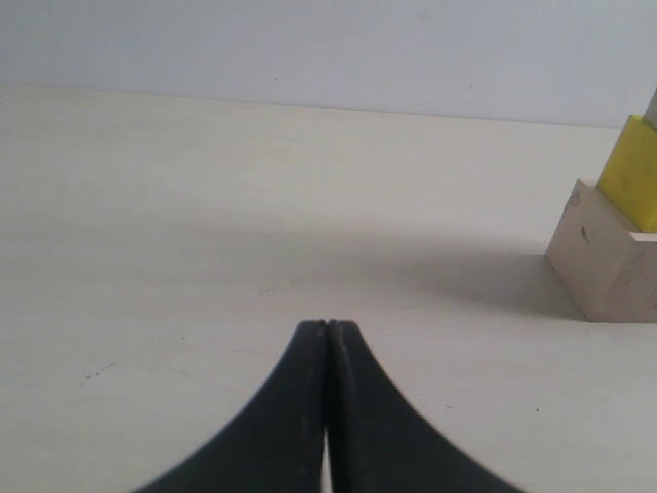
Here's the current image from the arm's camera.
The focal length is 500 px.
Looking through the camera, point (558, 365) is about 35cm away.
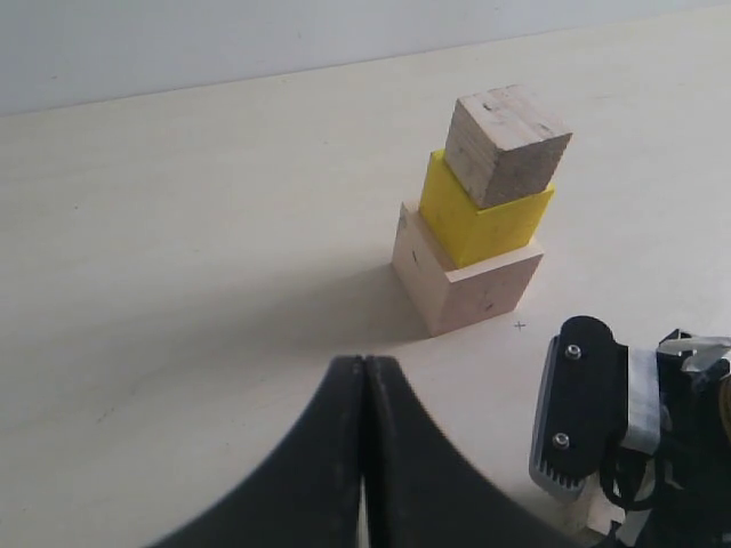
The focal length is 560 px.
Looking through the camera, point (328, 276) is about 48cm away.
